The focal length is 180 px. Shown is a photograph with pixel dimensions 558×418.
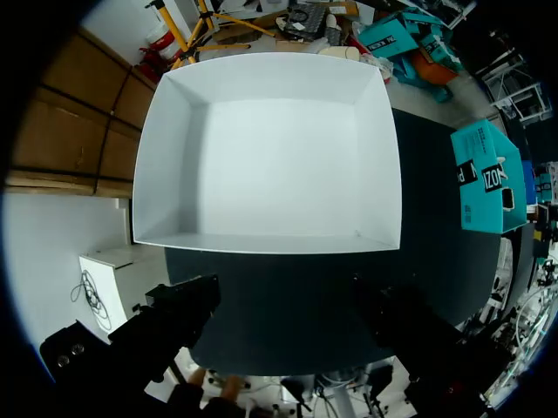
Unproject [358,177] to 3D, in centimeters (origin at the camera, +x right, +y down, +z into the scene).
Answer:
(14.4, -7.8, 34.5)

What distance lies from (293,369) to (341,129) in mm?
588

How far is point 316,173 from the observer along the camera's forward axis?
344mm

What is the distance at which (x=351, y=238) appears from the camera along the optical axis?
0.321 meters

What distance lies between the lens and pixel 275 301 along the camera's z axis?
1.140 ft

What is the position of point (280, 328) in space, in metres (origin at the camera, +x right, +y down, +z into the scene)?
(-0.015, 0.248, 0.349)

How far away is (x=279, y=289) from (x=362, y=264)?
0.177m

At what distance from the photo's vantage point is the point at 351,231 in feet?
1.141

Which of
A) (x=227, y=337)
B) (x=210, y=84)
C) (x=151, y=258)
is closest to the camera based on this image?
(x=210, y=84)

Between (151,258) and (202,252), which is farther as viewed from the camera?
(151,258)

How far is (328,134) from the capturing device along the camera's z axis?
1.123 feet

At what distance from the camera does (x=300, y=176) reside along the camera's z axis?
1.125 ft

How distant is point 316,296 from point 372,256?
144 millimetres

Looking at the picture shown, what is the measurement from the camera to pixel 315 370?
1.159 ft

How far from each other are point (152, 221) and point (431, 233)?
0.591 meters

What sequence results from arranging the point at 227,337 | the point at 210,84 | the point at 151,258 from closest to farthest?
the point at 210,84 < the point at 227,337 < the point at 151,258

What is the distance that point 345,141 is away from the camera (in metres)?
0.343

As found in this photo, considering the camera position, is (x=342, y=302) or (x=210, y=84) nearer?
(x=210, y=84)

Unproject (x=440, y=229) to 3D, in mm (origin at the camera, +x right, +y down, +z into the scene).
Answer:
(396, 35, 352)

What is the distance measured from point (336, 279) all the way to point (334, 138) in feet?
0.949

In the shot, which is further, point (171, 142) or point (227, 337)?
point (227, 337)

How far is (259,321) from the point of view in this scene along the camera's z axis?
0.348 meters

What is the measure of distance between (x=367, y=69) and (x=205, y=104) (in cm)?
34.4
